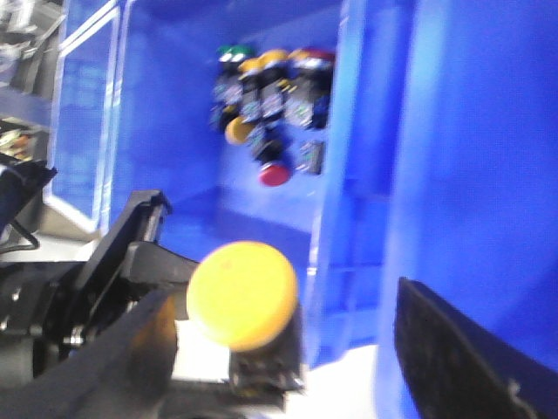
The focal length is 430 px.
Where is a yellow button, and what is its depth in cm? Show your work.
Pixel: (241, 298)
Edge pixels: (204, 333), (282, 255)
Apparent size = sqrt((282 - 204)**2 + (333 - 255)**2) = 110 px
Real size ~ 3.7 cm
Distance = focal length * real size / apparent size = 430 * 3.7 / 110 = 14.5 cm
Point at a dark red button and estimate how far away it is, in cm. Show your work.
Pixel: (274, 174)
Edge pixels: (259, 175), (289, 175)
Apparent size = 289 - 259 = 30 px
Real size ~ 3.6 cm
Distance = focal length * real size / apparent size = 430 * 3.6 / 30 = 51.6 cm
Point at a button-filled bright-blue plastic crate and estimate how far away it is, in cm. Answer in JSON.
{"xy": [326, 220], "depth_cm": 24.2}
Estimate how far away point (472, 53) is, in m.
0.198
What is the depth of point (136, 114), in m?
0.586
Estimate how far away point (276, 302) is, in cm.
14.0
